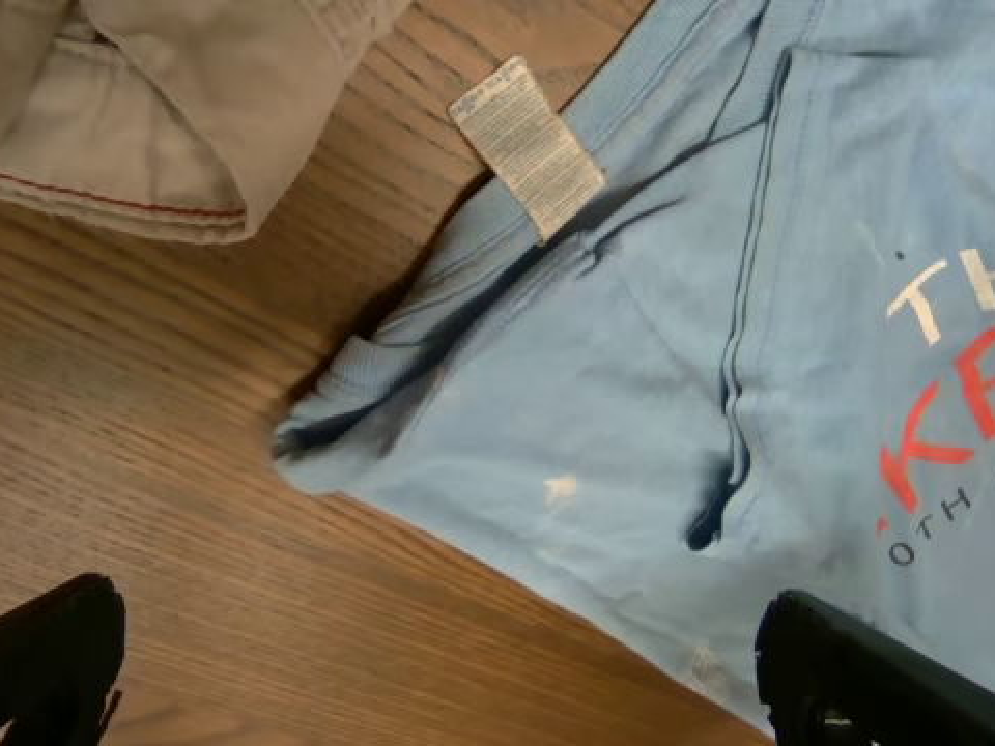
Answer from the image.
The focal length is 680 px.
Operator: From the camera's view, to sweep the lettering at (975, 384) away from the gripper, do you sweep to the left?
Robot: No.
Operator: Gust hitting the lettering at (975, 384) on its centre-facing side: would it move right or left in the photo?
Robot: Right.
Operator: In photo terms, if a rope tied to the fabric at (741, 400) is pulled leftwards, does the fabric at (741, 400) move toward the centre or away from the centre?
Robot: Toward the centre.
